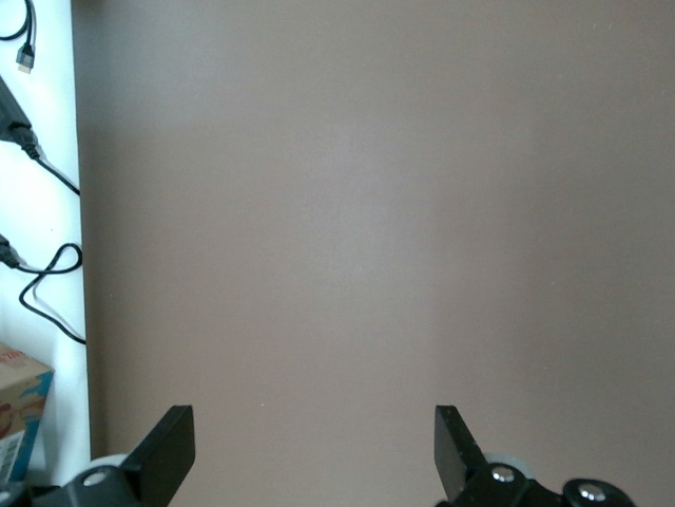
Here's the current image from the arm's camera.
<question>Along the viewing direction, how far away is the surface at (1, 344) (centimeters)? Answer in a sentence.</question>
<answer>The distance from the camera to the surface at (1, 344) is 58.2 cm.</answer>
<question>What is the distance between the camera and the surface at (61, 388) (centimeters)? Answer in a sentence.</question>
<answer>The camera is separated from the surface at (61, 388) by 58.9 cm.</answer>
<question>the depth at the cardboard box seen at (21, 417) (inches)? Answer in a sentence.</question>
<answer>Along the camera's viewing axis, the cardboard box seen at (21, 417) is 21.6 in out.</answer>
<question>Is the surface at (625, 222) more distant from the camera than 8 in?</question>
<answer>yes</answer>
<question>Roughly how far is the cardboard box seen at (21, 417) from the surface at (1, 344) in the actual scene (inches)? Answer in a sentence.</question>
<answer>distance from the cardboard box seen at (21, 417) to the surface at (1, 344) is roughly 4.4 in</answer>
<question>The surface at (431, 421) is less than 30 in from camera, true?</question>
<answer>yes</answer>
